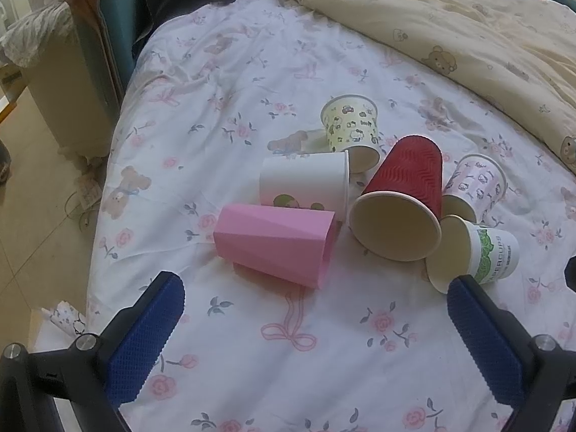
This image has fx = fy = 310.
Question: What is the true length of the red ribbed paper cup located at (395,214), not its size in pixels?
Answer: about 4.8 inches

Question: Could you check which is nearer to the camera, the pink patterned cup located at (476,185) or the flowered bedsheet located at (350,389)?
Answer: the flowered bedsheet

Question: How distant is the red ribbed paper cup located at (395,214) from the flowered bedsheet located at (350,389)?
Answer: about 6.1 inches

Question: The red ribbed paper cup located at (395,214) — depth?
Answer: about 10.4 inches

